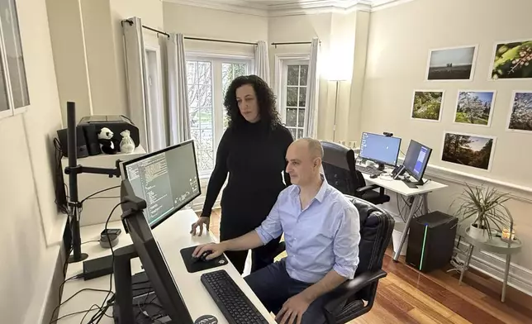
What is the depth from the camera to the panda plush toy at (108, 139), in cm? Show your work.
Edge pixels: (104, 127), (108, 154)
Actual size parallel to the image plane ≈ 17.0 cm
Apparent size = √((108 - 104)² + (154 - 127)²) = 27 px
Focal length ≈ 310 px
Distance = focal length · actual size / apparent size = 310 · 17.0 / 27 = 195.2 cm
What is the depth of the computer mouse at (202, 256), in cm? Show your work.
Edge pixels: (195, 262), (211, 251)
Actual size parallel to the image plane ≈ 9.0 cm
Apparent size = √((211 - 195)² + (262 - 251)²) = 19 px
Distance = focal length · actual size / apparent size = 310 · 9.0 / 19 = 146.8 cm
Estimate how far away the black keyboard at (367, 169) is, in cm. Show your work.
Edge pixels: (355, 168), (382, 172)
Actual size parallel to the image plane ≈ 31.3 cm
Apparent size = √((382 - 355)² + (172 - 168)²) = 27 px
Distance = focal length · actual size / apparent size = 310 · 31.3 / 27 = 359.4 cm
